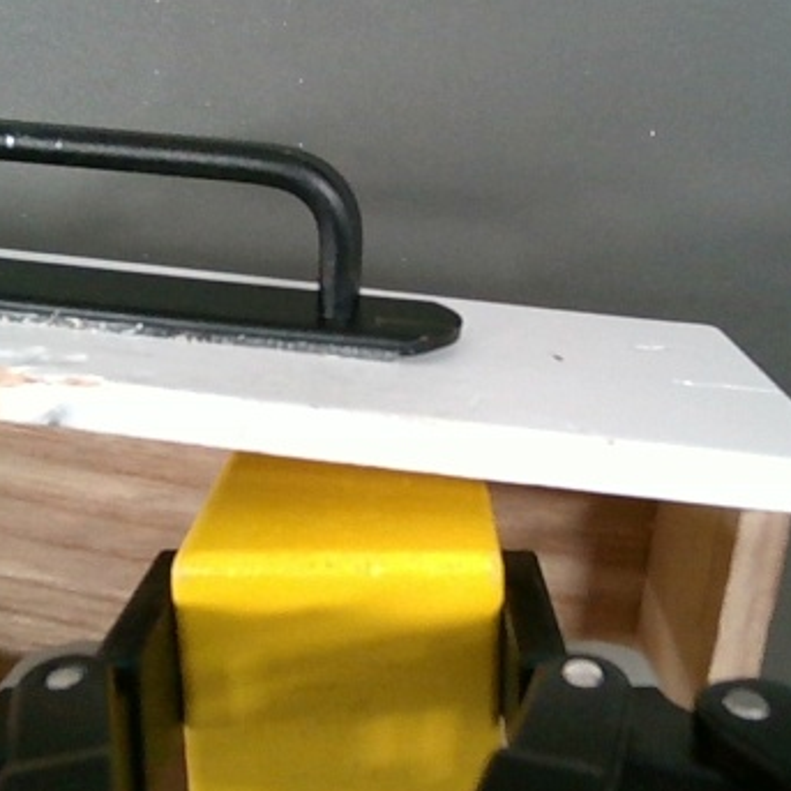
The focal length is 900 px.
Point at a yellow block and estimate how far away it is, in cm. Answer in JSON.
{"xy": [337, 589], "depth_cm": 13.2}
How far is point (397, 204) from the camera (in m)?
0.311
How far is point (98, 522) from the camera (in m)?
0.208
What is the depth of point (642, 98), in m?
0.300
